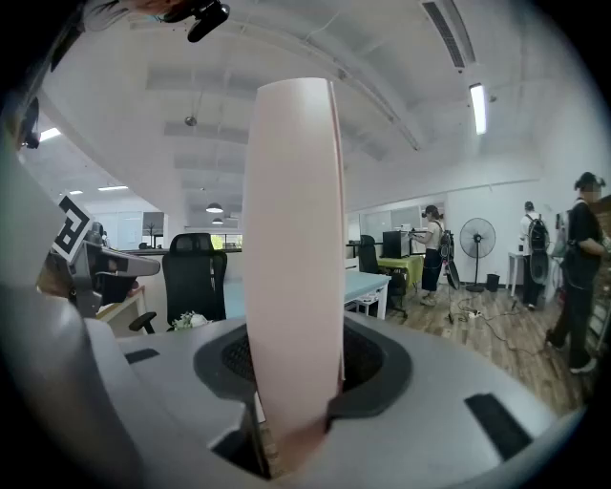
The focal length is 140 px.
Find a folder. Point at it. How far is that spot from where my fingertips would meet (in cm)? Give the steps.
Where the fingertips would meet: at (297, 309), depth ≈ 10.7 cm
Folder: at (291, 249), depth ≈ 6.8 cm
Ahead = object depth - fingertip depth = 6.8 - 10.7 = -3.9 cm
Right of the fingertips ≈ 0.0 cm
Down from the fingertips ≈ -4.9 cm
Total distance = √(ahead² + right² + down²) = √((-3.9)² + 0.0² + (-4.9)²) = 6.3 cm
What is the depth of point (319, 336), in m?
0.068
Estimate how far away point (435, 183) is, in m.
2.524
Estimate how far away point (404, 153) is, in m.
3.050
